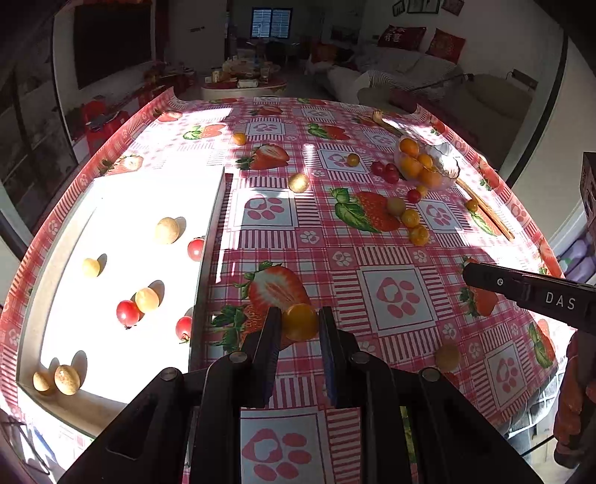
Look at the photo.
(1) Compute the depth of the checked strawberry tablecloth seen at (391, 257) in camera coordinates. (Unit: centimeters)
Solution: 23cm
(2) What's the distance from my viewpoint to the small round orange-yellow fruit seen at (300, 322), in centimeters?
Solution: 11cm
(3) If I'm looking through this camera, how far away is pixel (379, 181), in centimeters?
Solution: 33cm
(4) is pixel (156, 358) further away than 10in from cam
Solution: no
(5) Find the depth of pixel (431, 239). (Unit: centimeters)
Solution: 26cm
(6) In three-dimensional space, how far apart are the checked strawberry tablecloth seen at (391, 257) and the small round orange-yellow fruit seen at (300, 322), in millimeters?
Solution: 159mm
